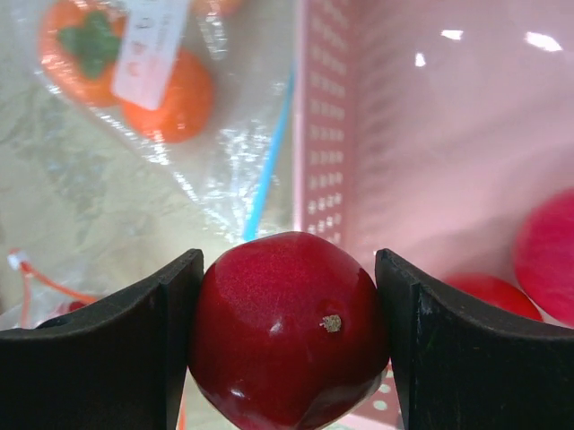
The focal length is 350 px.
The TCP must translate sideways to align with the pink perforated plastic basket at pixel column 430, row 134, by 97 mm right.
The glossy dark-red plastic apple at pixel column 289, row 327 is located 49 mm from the end effector's fingertips.
The along-axis distance from the fingertips to the pink perforated plastic basket at pixel column 430, row 134 works out to 117 mm.
